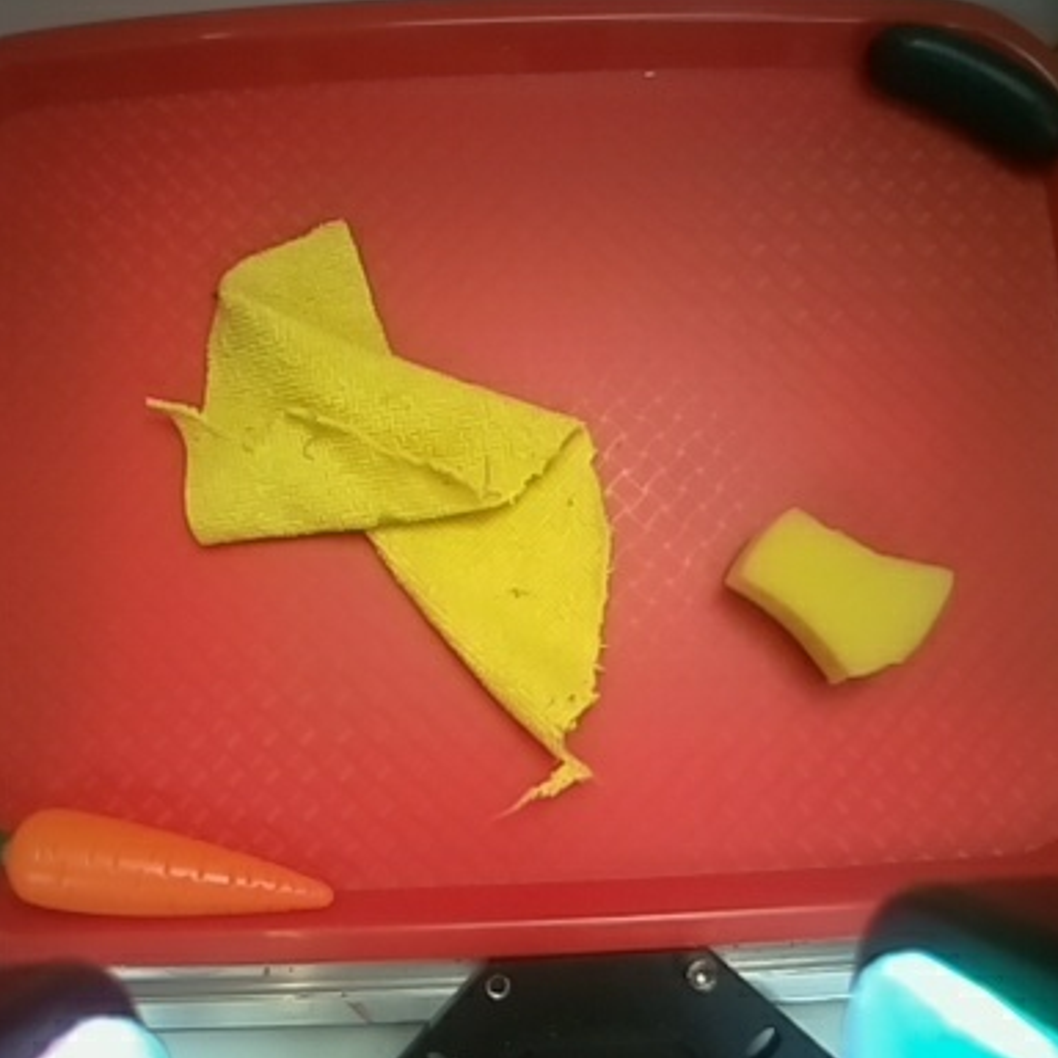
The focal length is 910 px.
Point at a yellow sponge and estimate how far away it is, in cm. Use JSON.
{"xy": [841, 593], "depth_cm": 28.0}
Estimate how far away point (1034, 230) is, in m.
0.299
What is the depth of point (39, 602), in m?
0.290
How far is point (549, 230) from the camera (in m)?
0.298
